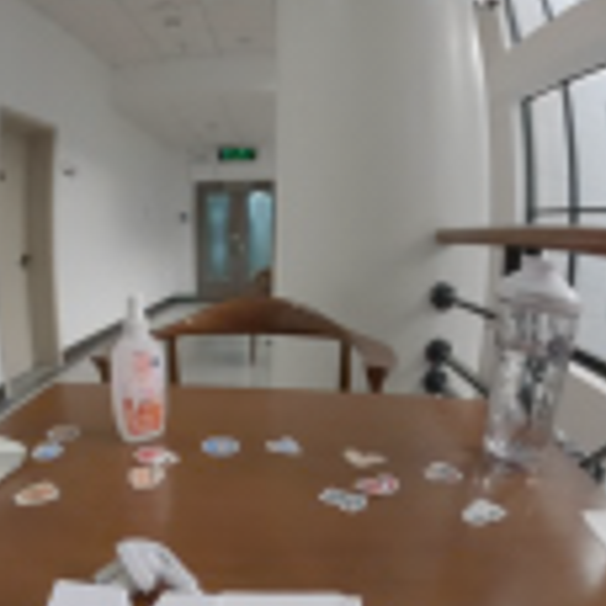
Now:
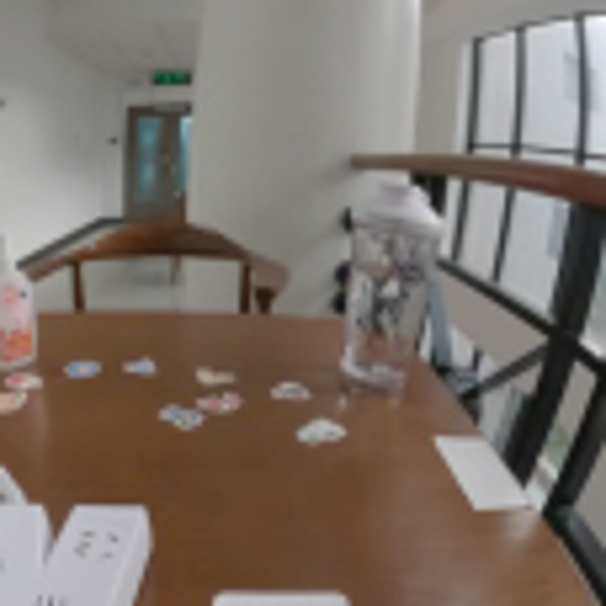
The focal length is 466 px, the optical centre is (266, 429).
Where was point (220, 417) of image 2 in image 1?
[382, 499]
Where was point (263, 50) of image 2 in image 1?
[342, 122]
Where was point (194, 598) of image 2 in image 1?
out of view
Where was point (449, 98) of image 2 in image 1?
[506, 165]
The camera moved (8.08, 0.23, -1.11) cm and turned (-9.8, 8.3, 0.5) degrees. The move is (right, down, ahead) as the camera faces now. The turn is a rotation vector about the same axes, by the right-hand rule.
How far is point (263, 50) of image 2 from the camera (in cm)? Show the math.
Match in image 1: (342, 122)
Lens distortion: too large to triangulate
Depth ~ 115.5 cm
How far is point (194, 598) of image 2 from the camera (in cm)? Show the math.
Match in image 1: out of view, so can't triangulate
Depth ~ 24.1 cm
